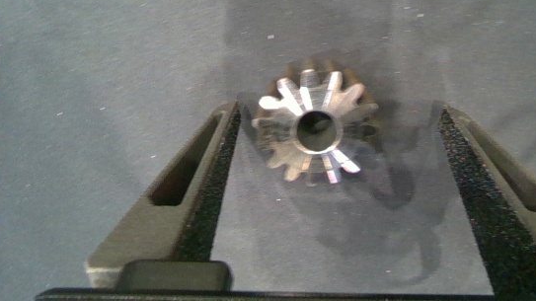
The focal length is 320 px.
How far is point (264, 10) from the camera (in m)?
0.120
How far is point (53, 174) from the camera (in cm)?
14.1
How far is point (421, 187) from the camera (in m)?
0.149
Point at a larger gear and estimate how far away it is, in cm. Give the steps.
Pixel: (314, 126)
Endpoints: (286, 77), (344, 170)
Span in pixels = sqrt((344 - 286)^2 + (170 - 77)^2) = 110 px
Physical span: about 3.8 cm
Depth = focal length * physical span / span in pixels = 320 * 3.8 / 110 = 11.1 cm
